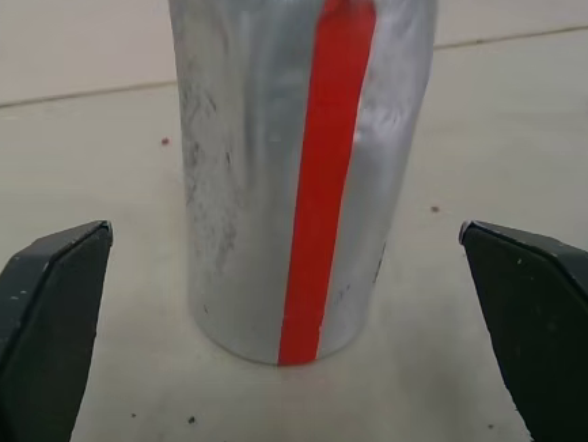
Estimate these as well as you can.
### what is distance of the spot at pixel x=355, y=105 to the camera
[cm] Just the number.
8.4

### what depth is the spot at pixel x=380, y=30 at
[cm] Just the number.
7.8

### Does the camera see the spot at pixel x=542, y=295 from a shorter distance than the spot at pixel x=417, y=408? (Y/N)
Y

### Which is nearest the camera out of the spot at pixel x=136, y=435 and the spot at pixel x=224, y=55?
spot at pixel x=224, y=55

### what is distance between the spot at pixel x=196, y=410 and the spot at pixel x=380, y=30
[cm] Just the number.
8.3

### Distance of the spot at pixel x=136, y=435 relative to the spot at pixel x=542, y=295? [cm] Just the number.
7.9

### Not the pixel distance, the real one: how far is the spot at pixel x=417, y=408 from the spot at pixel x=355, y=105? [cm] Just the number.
6.8

